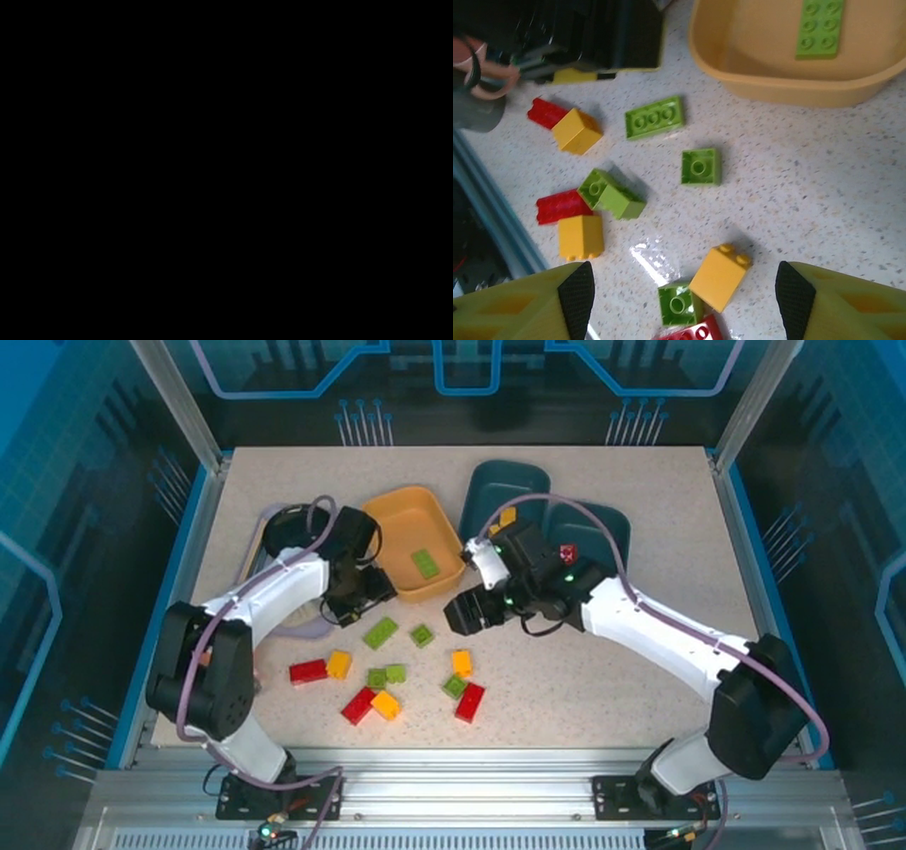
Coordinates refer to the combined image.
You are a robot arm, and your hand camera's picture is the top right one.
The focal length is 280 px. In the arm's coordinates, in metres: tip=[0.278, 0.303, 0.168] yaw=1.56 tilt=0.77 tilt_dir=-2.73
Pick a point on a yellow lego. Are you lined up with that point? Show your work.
Yellow lego: at (721, 278)
Where the gripper would land if lowered vertically: (753, 251)
Offset right in the picture ≈ -0.021 m
Offset up in the picture ≈ -0.018 m
Picture right, in the arm's axes = (cos(yaw), sin(yaw)) = (cos(1.56), sin(1.56)) = (0.011, 1.000)
Picture up, in the arm's axes = (-sin(yaw), cos(yaw)) = (-1.000, 0.011)
Move = offset right × picture right + offset up × picture up = -0.021 × (0.011, 1.000) + (-0.018) × (-1.000, 0.011) = (0.018, -0.021) m
Goal = tip + move = (0.278, 0.303) + (0.018, -0.021) = (0.296, 0.282) m
Distance to move = √(0.018² + (-0.021)²) = 0.028 m
Lined up (within 0.02 m)? 0.028 ≥ 0.02, so no
